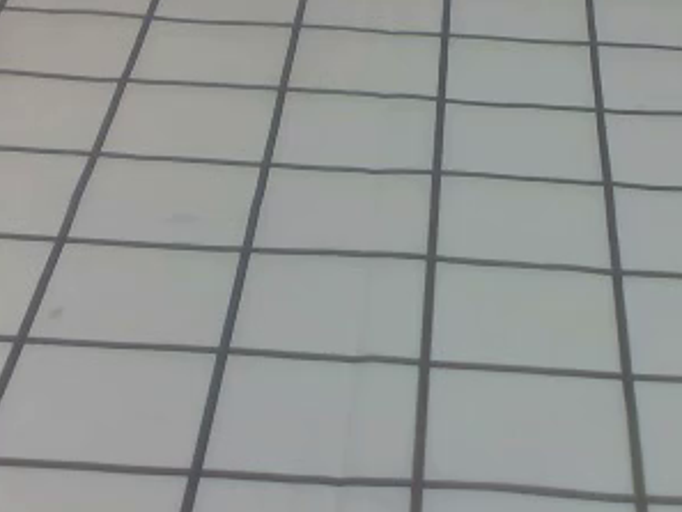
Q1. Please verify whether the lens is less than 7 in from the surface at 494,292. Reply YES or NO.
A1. NO

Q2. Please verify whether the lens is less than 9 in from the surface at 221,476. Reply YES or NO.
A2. NO

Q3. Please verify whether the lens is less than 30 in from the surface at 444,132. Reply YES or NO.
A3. YES

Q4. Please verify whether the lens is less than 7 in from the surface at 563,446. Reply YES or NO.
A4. NO

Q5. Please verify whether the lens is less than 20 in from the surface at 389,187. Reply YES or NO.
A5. YES

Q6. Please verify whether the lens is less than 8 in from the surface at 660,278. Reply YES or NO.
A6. NO

